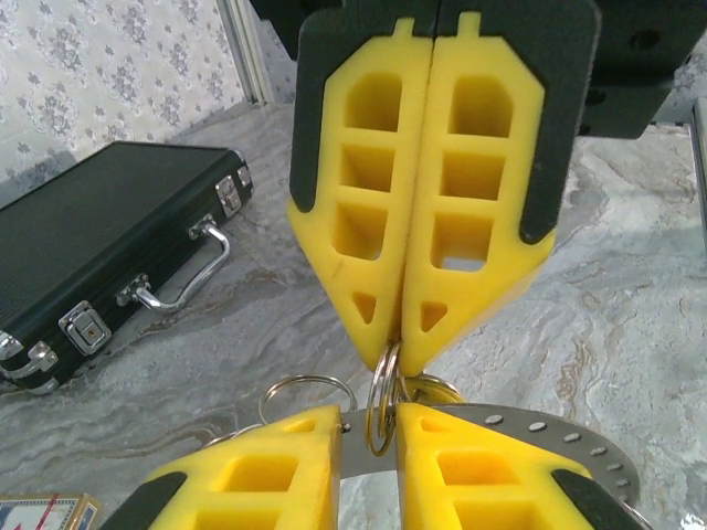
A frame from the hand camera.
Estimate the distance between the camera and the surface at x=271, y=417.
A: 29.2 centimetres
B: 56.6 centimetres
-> A
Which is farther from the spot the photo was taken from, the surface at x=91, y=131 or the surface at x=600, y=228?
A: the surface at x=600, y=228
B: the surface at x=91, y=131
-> B
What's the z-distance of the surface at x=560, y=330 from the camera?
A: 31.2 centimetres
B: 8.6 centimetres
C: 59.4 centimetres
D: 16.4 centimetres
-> A
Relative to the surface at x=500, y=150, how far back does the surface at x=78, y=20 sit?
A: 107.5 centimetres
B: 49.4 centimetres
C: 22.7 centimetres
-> B
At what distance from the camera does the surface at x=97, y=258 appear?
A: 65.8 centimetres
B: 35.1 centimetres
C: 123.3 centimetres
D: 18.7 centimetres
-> B
